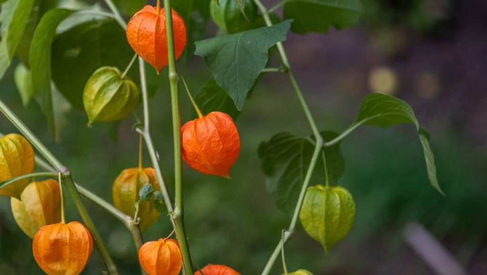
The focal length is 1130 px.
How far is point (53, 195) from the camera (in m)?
0.90
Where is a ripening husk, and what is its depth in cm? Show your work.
Location: (327, 214)
Edges: (326, 253), (328, 186)
Span in pixels = sqrt((328 - 326)^2 + (253 - 186)^2) = 67 px
Actual span: about 5.3 cm
Depth = focal length * actual span / span in pixels = 1130 * 5.3 / 67 = 89.4 cm
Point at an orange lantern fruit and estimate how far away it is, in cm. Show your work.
Location: (210, 143)
Edges: (208, 114), (214, 174)
Span in pixels = sqrt((214 - 208)^2 + (174 - 114)^2) = 60 px
Actual span: about 4.4 cm
Depth = focal length * actual span / span in pixels = 1130 * 4.4 / 60 = 82.9 cm
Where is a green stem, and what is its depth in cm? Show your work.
Location: (62, 199)
Edges: (59, 173), (63, 223)
Span in pixels = sqrt((63 - 59)^2 + (223 - 173)^2) = 50 px
Actual span: about 3.7 cm
Depth = focal length * actual span / span in pixels = 1130 * 3.7 / 50 = 83.6 cm
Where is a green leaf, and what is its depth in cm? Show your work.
Location: (44, 60)
Edges: (51, 10), (52, 133)
Span in pixels = sqrt((52 - 51)^2 + (133 - 10)^2) = 123 px
Actual span: about 10.3 cm
Depth = focal length * actual span / span in pixels = 1130 * 10.3 / 123 = 94.6 cm
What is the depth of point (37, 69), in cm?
95.0
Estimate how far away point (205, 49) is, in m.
0.84
